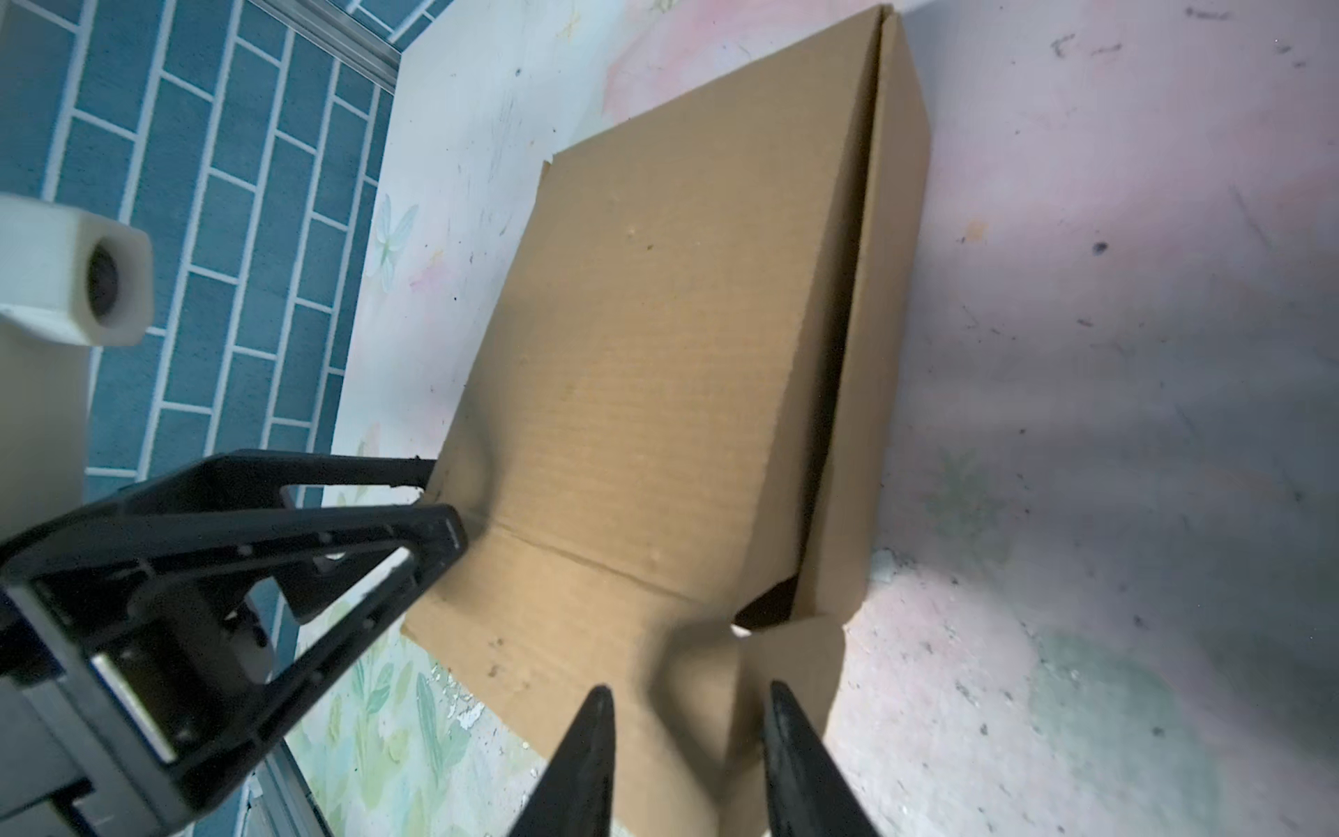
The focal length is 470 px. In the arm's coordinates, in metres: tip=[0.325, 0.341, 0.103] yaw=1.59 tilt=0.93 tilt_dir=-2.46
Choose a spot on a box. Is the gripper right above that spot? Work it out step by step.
Box: pixel (657, 472)
Where the gripper would land: (684, 705)
Offset right in the picture ≈ -0.012 m
Offset up in the picture ≈ 0.047 m
Picture right, in the arm's axes = (cos(yaw), sin(yaw)) = (cos(1.59), sin(1.59)) = (-0.019, 1.000)
Picture up, in the arm's axes = (-sin(yaw), cos(yaw)) = (-1.000, -0.019)
Move = offset right · picture right + offset up · picture up = -0.012 · (-0.019, 1.000) + 0.047 · (-1.000, -0.019) = (-0.047, -0.013) m
New position = tip + move = (0.325, 0.341) + (-0.047, -0.013) = (0.278, 0.328) m
Distance to move = √((-0.047)² + (-0.013)²) = 0.049 m
Lined up (within 0.02 m)? 0.049 ≥ 0.02, so no
